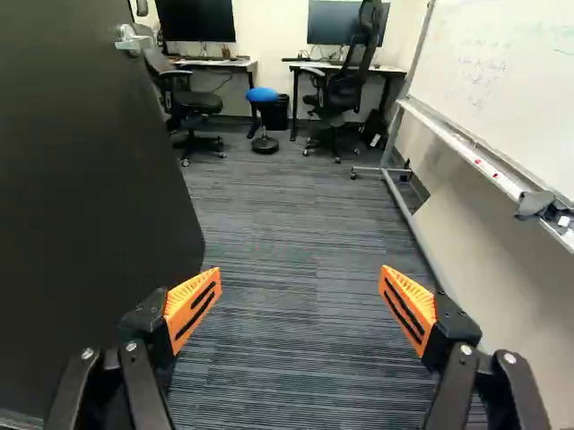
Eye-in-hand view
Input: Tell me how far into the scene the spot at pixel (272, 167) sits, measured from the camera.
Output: around 2.13m
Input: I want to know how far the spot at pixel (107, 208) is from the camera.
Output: around 0.49m
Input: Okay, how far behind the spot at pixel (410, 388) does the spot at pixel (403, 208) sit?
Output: around 0.71m
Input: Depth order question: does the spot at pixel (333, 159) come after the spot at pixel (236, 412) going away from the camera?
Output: yes
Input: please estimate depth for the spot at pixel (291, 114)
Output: around 3.02m
